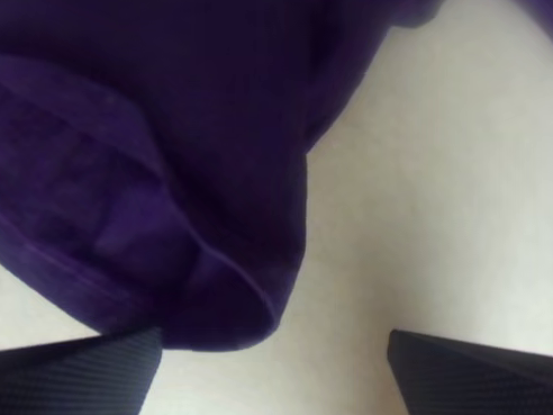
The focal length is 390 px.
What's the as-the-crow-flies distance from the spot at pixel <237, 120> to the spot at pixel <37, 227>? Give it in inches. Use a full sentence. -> A straight line from the spot at pixel <237, 120> to the spot at pixel <37, 227> would be 4.0 inches long.
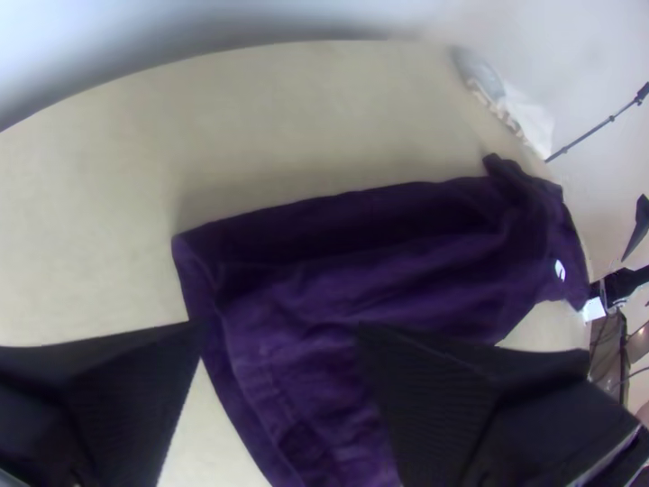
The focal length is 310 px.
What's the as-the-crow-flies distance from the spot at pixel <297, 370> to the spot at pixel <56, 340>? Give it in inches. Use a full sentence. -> A straight line from the spot at pixel <297, 370> to the spot at pixel <56, 340> would be 5.4 inches long.
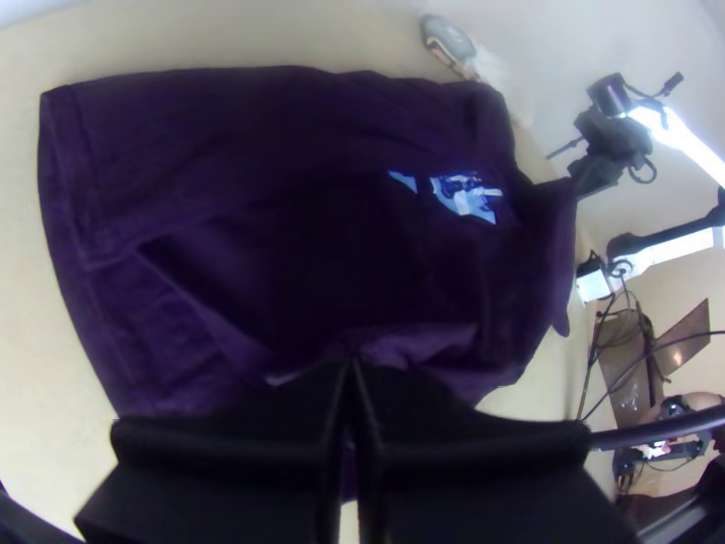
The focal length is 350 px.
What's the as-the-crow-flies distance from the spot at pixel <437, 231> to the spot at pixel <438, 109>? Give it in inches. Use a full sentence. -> A straight line from the spot at pixel <437, 231> to the spot at pixel <438, 109> would be 6.2 inches long.
